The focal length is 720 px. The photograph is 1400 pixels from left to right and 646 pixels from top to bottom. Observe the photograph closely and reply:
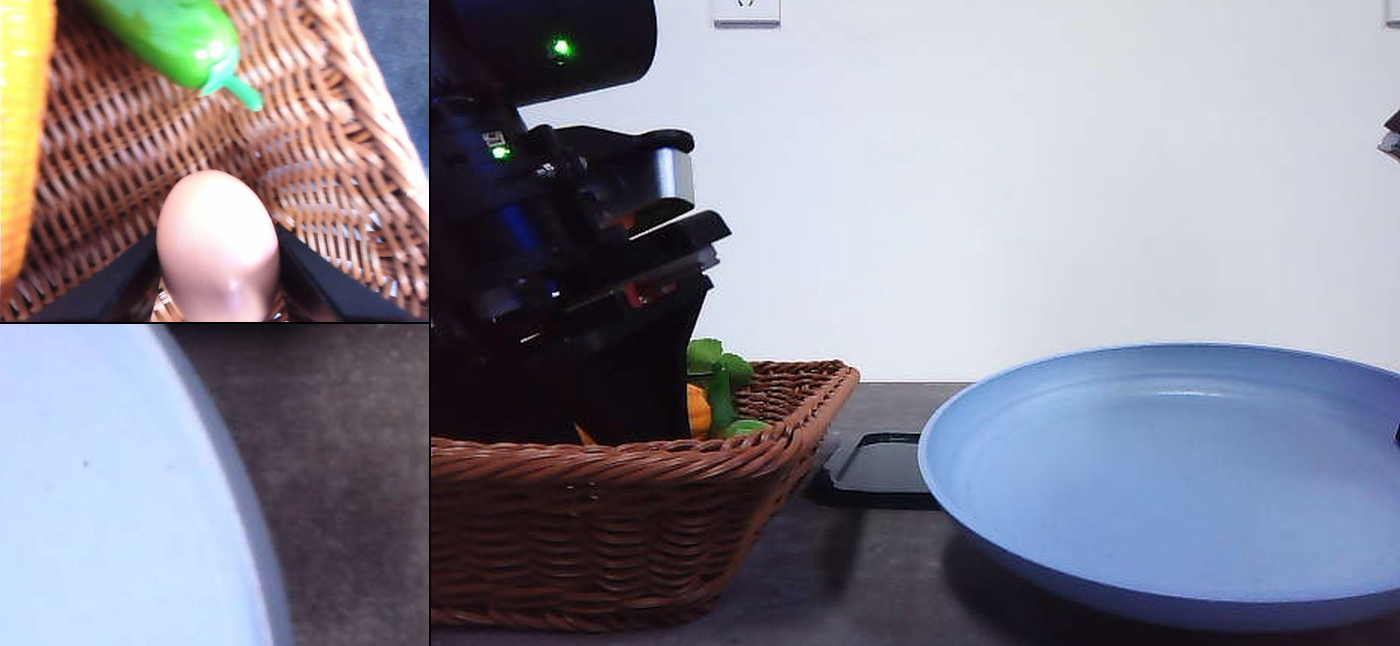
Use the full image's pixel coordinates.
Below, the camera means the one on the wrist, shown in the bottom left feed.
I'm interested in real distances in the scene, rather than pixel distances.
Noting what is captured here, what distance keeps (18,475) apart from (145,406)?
0.154ft

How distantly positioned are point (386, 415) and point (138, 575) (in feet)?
0.24

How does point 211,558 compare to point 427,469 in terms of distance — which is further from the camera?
point 427,469

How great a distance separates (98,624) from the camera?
152 millimetres

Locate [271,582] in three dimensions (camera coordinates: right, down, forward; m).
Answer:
(0.008, 0.013, 0.096)

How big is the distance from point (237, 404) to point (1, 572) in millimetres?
74

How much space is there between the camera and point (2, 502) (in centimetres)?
17.0

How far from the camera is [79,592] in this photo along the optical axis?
15.5 centimetres

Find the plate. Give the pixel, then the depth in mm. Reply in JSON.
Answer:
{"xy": [1, 551], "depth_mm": 174}

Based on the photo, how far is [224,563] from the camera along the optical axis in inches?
4.83

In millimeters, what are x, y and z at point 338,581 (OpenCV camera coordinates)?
(30, 24, 175)

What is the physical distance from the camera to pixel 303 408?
0.612 feet

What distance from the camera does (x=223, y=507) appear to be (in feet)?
0.31

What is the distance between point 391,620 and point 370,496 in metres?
0.03

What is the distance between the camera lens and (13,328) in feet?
0.49

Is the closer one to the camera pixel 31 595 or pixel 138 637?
pixel 138 637

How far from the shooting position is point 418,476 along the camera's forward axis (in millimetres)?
167
